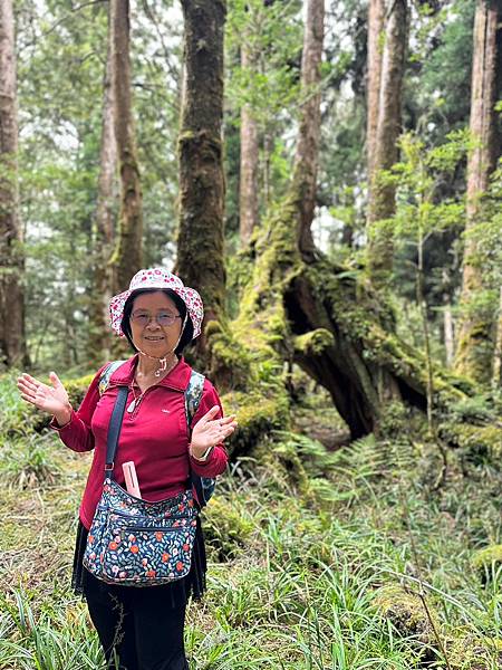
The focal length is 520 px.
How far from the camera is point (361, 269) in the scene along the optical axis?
9.17 meters

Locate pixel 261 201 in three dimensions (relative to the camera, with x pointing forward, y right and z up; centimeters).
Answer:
(1711, 35, 435)

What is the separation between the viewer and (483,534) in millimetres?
5555

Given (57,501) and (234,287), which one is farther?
(234,287)

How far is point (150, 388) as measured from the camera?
2174 mm

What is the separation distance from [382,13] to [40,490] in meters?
13.0

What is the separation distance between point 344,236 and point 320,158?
9.09ft

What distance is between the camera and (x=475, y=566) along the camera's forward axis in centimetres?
436

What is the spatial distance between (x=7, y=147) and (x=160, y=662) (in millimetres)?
10751

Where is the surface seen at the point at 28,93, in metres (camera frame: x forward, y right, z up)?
(16.78, -7.11, 7.72)

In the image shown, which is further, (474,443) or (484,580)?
(474,443)

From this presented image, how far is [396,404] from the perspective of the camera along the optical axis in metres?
7.85

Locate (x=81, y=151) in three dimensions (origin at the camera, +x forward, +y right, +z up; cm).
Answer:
(1830, -589, 640)

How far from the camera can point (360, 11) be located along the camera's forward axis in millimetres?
15180

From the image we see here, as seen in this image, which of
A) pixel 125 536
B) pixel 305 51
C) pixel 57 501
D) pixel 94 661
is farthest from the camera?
pixel 305 51

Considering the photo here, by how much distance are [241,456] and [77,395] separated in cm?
191

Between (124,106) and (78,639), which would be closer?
(78,639)

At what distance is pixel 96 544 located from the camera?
79.5 inches

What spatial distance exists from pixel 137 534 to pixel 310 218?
748 centimetres

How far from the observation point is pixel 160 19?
53.0 ft

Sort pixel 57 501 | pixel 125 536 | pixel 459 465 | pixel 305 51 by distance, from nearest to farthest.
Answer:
1. pixel 125 536
2. pixel 57 501
3. pixel 459 465
4. pixel 305 51

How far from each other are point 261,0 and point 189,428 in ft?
30.5

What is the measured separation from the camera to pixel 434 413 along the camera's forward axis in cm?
747
